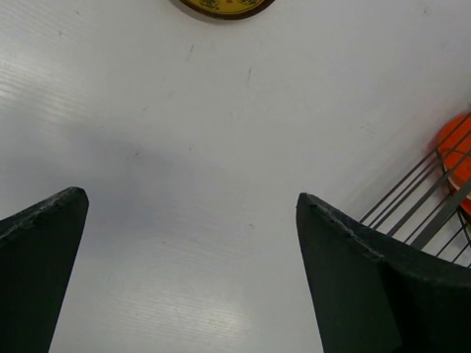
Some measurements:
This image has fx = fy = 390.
### Panning which way, left or right, would carry the dish rack at pixel [418, 212] out of view before it ever reaches the centre?
left

### If only the left half of the picture were blacked out, would the dish rack at pixel [418, 212] be mostly blacked out too?
no

